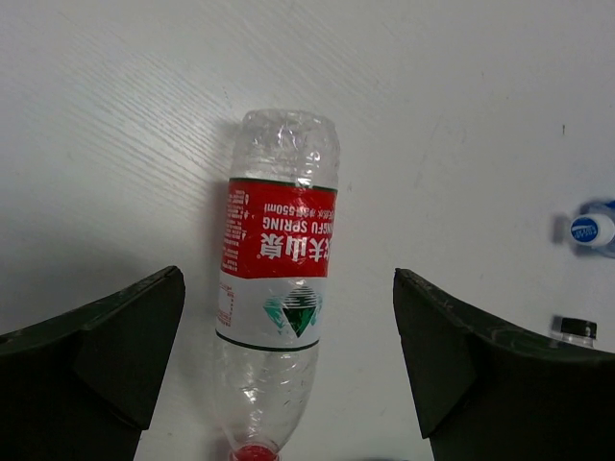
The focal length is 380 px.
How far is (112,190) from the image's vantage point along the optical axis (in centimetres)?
21.1

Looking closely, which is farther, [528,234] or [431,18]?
[528,234]

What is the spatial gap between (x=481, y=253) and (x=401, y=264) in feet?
0.31

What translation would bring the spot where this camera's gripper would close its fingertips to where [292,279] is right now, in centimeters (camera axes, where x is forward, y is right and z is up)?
(4.7, 0.1, -0.7)

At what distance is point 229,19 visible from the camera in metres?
0.23

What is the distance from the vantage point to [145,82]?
21.2cm

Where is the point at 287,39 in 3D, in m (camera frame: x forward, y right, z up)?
(0.244, -0.008, 0.126)

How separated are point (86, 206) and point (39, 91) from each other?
62 mm

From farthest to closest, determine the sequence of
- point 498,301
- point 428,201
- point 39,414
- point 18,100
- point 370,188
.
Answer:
point 498,301
point 428,201
point 370,188
point 18,100
point 39,414

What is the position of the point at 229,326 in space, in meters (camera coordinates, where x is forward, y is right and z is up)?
(0.202, -0.038, -0.049)

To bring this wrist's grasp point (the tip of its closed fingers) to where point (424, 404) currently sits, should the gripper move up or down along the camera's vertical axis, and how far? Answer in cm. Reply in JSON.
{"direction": "down", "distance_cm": 3.4}

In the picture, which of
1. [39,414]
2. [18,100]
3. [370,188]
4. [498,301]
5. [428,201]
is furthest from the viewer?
[498,301]

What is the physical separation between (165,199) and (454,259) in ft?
0.80

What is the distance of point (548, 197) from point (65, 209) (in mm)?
414

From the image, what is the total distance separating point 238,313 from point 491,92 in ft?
0.95

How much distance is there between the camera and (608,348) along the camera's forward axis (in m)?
0.46

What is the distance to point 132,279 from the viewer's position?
22.0 centimetres

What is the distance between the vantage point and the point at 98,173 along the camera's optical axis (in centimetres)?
20.7

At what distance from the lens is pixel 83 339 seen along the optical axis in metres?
0.08

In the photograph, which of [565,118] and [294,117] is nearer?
[294,117]

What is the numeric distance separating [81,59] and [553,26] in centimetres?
39.8

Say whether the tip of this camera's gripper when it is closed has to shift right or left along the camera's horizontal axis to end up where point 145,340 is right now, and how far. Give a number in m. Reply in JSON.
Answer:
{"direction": "left", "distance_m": 0.042}

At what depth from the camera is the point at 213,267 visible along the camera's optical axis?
240mm

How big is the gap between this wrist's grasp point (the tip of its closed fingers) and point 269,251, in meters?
0.05

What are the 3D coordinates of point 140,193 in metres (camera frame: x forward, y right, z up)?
(0.217, -0.092, 0.023)

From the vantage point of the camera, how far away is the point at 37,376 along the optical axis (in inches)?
2.68

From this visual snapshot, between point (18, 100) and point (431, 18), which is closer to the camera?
point (18, 100)
